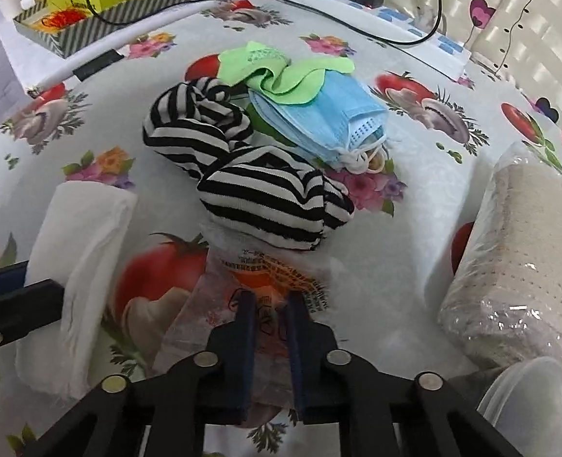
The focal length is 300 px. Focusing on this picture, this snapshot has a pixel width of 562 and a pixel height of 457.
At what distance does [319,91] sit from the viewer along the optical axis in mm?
163

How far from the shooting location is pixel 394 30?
0.275 metres

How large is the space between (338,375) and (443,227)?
5.33 inches

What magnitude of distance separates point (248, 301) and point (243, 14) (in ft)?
1.100

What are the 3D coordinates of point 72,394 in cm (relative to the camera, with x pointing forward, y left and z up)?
(9.0, 8.8, -7.2)

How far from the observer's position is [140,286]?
13.3cm

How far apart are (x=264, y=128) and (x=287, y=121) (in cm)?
2.3

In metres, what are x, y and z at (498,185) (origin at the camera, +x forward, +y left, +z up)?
(0.142, -0.130, 0.025)

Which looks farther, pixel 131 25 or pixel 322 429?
pixel 131 25

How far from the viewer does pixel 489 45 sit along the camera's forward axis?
11.76 inches

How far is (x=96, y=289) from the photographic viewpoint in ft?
0.345

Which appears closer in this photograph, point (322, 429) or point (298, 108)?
point (322, 429)

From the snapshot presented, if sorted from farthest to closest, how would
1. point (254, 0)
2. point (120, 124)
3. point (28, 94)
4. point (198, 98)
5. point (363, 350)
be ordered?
point (254, 0)
point (28, 94)
point (120, 124)
point (198, 98)
point (363, 350)

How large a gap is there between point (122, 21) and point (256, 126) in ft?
0.879

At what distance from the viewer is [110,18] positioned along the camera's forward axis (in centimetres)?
24.6

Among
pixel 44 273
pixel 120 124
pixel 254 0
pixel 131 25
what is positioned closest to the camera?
pixel 44 273

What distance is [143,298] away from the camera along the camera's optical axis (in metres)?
0.131

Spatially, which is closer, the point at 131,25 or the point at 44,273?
the point at 44,273

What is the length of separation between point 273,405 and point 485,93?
393 millimetres

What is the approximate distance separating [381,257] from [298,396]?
0.102 m

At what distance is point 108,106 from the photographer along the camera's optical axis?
19.3 cm

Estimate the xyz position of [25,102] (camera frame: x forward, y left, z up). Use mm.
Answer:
(208, 270, 135)

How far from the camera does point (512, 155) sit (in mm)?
145
